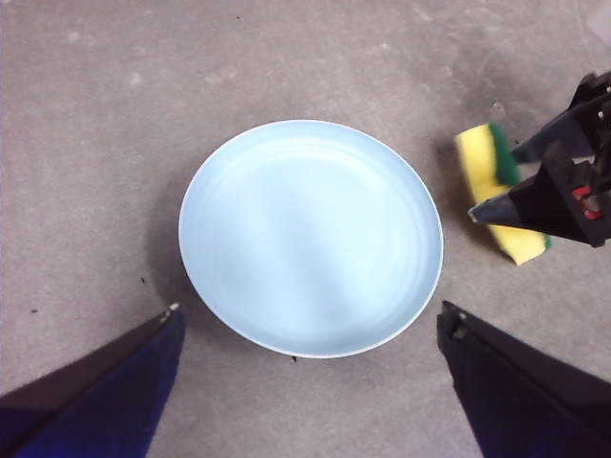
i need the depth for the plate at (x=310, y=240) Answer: Looks like 350 millimetres.
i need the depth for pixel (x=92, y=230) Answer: Looks like 338 millimetres.
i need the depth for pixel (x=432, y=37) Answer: Looks like 486 millimetres.
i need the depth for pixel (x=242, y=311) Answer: Looks like 313 millimetres.
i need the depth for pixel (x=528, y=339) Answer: Looks like 336 millimetres.
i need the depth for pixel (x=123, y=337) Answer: Looks like 89 millimetres.
